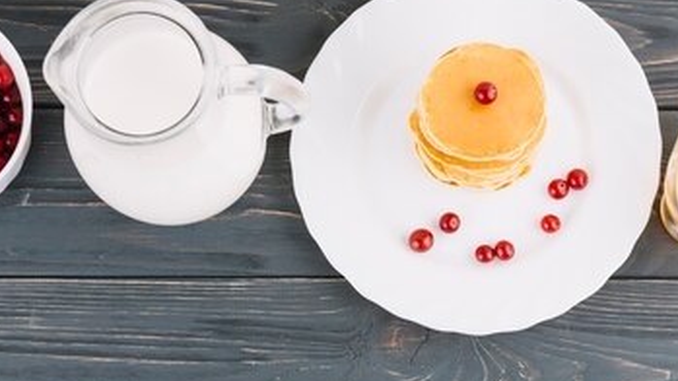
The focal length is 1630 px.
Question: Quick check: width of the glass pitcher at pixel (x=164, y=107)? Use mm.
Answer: ~137 millimetres.

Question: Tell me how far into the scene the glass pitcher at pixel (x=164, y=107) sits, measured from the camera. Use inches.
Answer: ~36.3 inches.

